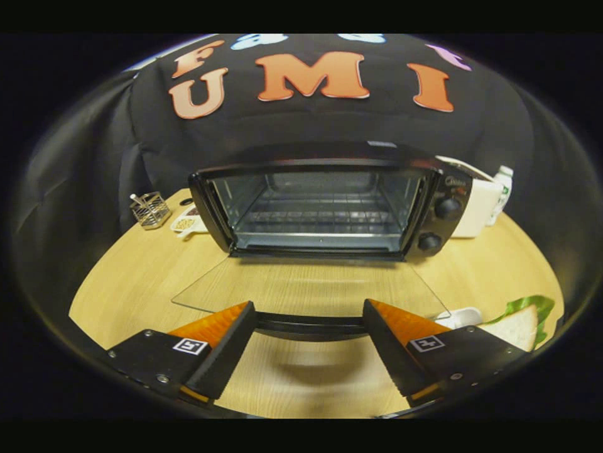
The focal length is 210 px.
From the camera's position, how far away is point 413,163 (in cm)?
20.7

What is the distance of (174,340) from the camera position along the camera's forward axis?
0.229 feet

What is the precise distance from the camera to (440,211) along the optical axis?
0.211 m

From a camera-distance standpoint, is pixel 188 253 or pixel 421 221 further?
pixel 188 253

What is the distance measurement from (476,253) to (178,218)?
2.411 ft

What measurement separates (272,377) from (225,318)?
0.484 ft

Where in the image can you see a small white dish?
(463,316)

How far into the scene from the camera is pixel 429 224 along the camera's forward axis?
233 mm

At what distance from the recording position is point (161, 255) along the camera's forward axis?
1.286 ft

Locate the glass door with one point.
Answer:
(304,286)

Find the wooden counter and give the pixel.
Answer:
(115, 289)

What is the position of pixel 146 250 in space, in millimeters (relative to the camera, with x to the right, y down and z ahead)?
(-398, 65, 414)

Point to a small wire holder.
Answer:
(151, 209)

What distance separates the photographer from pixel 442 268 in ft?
0.921

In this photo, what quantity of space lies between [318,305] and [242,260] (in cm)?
16.7

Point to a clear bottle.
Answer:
[501,188]

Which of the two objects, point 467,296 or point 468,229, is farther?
point 468,229

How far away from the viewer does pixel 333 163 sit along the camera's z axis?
0.726 feet

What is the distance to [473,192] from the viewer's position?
0.255 m

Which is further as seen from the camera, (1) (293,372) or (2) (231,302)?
(2) (231,302)

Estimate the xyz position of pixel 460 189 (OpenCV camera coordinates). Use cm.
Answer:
(18.8, -5.4, 18.8)

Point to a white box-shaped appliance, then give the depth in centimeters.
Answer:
(477,210), 27.3 centimeters

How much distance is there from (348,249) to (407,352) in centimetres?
24.2
